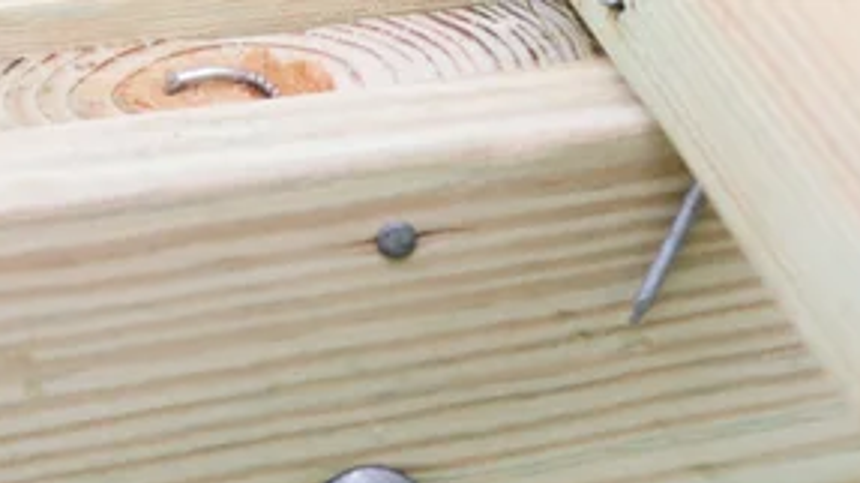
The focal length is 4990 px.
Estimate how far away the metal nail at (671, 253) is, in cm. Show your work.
Edge pixels: (701, 185), (631, 326)
True span ~ 3.4 cm
Apparent span = sqrt((701 - 631)**2 + (326 - 185)**2) = 157 px
Distance = focal length * true span / apparent span = 4990 * 3.4 / 157 = 108.1 cm
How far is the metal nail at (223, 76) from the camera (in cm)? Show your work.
Edge pixels: (164, 81), (275, 86)
True span ~ 2.6 cm
Apparent span = sqrt((275 - 164)**2 + (86 - 81)**2) = 111 px
Distance = focal length * true span / apparent span = 4990 * 2.6 / 111 = 116.9 cm
